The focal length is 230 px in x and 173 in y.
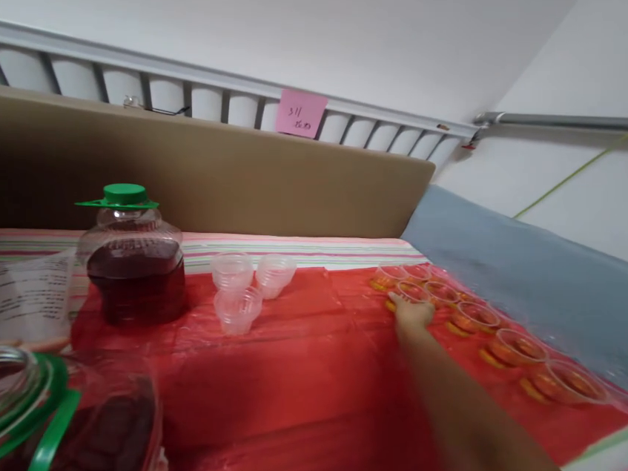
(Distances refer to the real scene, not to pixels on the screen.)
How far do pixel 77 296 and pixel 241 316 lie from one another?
27.8 centimetres

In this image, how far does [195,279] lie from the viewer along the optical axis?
1.506 ft

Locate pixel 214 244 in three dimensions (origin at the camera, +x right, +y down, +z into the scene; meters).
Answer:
(-0.271, 0.033, 0.601)

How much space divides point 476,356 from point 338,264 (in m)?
0.338

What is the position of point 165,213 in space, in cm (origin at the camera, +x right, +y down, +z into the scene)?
(-48.1, -9.5, 69.0)

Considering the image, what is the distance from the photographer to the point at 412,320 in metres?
0.417

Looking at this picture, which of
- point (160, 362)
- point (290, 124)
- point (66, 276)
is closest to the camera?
point (160, 362)

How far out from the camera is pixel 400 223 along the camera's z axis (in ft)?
3.048

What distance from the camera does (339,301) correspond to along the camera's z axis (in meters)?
0.512

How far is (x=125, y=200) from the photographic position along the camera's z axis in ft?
0.760

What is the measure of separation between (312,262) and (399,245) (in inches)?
15.79

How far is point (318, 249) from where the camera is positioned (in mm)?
715

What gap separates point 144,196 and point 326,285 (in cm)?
42.6

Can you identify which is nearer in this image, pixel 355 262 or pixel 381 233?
pixel 355 262

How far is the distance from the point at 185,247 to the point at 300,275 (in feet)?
1.010

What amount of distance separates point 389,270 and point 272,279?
0.301 meters

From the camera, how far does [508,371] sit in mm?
455

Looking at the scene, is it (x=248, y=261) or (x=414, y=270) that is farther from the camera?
(x=414, y=270)

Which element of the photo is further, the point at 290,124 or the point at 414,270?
the point at 290,124

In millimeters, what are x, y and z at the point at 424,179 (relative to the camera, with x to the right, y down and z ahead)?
(365, -249, 846)

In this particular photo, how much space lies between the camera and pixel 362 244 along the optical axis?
2.755 feet

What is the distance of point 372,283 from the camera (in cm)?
59.3

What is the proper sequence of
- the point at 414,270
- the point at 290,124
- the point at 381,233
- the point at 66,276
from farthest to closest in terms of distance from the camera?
the point at 381,233
the point at 290,124
the point at 414,270
the point at 66,276
